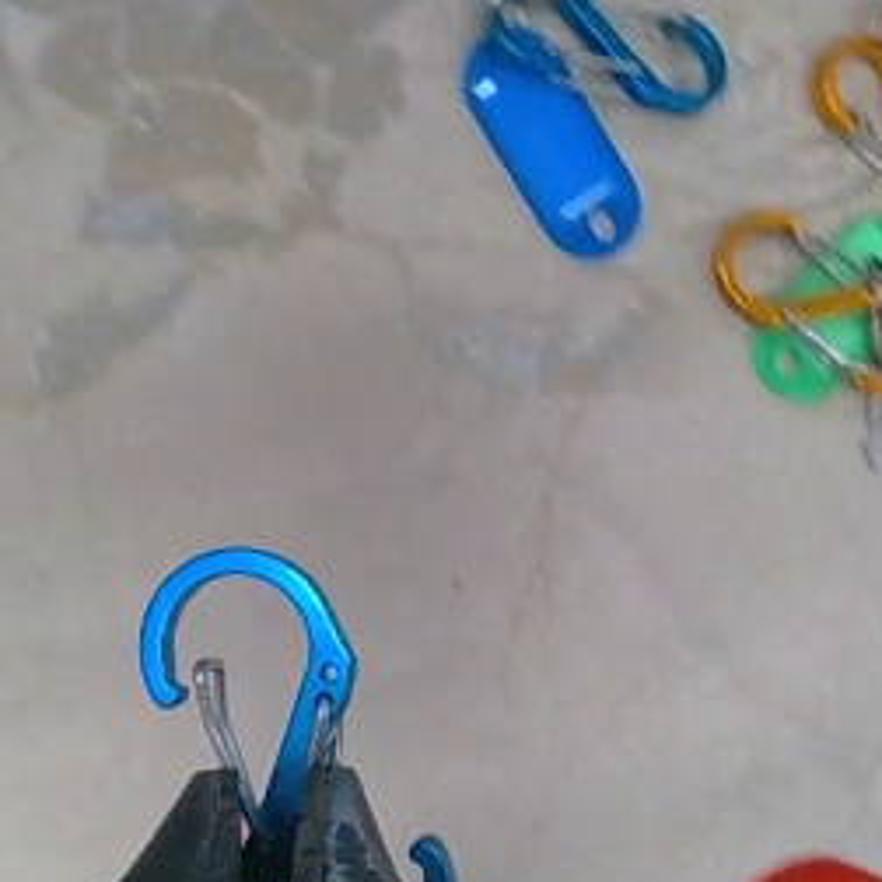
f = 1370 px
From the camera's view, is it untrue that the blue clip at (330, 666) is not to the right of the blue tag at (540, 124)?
no

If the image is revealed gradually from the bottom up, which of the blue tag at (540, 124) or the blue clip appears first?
the blue clip

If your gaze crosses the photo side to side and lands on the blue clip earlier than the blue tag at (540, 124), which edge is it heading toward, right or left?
right

